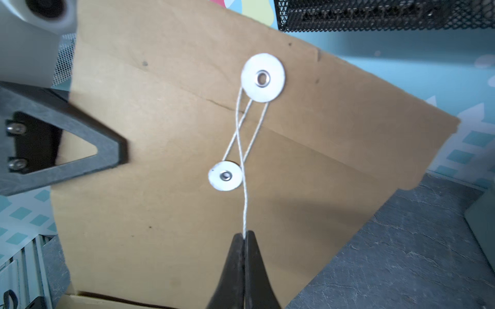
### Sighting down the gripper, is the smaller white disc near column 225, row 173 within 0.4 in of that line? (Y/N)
N

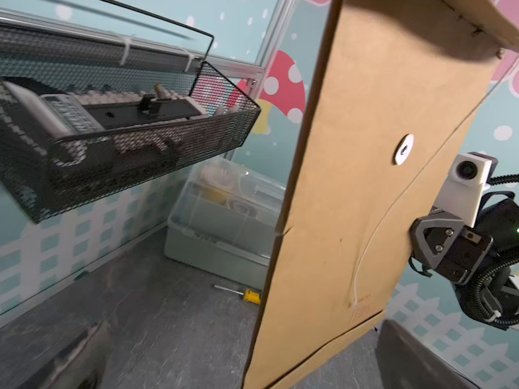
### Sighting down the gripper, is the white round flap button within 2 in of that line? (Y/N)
N

